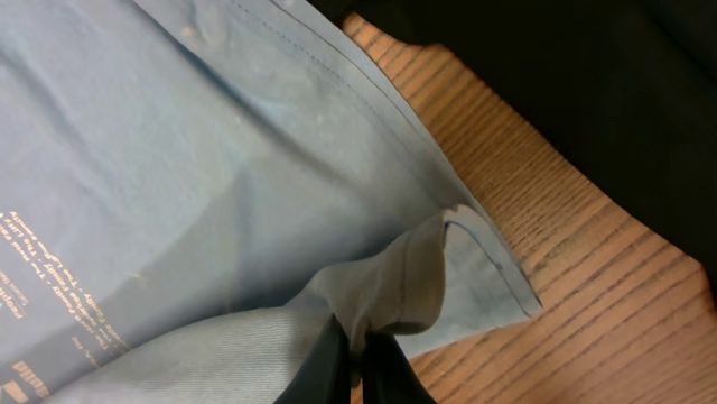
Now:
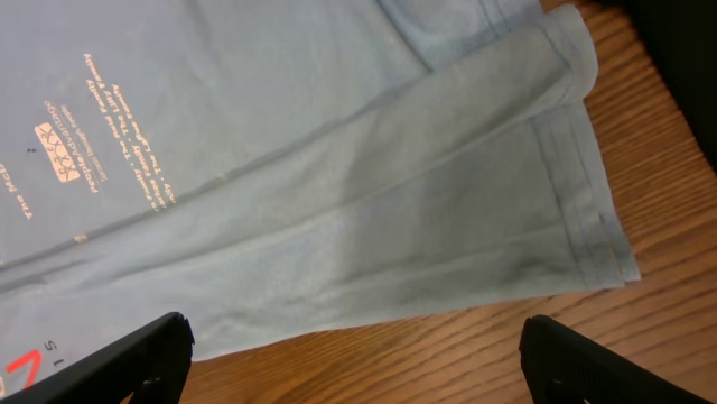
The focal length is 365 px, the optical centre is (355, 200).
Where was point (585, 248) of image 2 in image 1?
[489, 269]
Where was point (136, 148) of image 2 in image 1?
[48, 267]
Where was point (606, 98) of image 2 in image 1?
[458, 124]
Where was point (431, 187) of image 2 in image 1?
[328, 243]
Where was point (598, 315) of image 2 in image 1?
[526, 331]
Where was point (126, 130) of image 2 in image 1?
[34, 252]
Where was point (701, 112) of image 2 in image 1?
[545, 119]
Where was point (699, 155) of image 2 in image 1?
[560, 157]
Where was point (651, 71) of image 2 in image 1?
[489, 91]
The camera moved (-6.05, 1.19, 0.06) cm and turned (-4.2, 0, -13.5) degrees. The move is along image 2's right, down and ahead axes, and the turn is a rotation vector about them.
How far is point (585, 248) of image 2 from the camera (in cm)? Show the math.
In image 1: (489, 269)
Lens distortion: small
With the camera's turn undone = (489, 269) rotated by (4.2, 0, 13.5) degrees = (471, 271)
Shift in x = 471 - 585 = -114 px
Pixels from centre = 471 - 355 = 116 px
Depth = (focal length * move right - pixels from centre * move ahead) / shift = (365 * (-6.05) - 116 * 0.06) / (-114) = (-2208.25 - 6.96) / (-114) = -2215.21 / (-114) = 19.4 cm
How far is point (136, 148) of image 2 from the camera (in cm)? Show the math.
In image 1: (48, 267)
Lens distortion: small
With the camera's turn undone = (48, 267) rotated by (4.2, 0, 13.5) degrees = (45, 167)
Shift in x = 45 - 136 = -91 px
Pixels from centre = 45 - 355 = -310 px
Depth = (focal length * move right - pixels from centre * move ahead) / shift = (365 * (-6.05) - (-310) * 0.06) / (-91) = (-2208.25 - (-18.6)) / (-91) = -2189.65 / (-91) = 24.1 cm
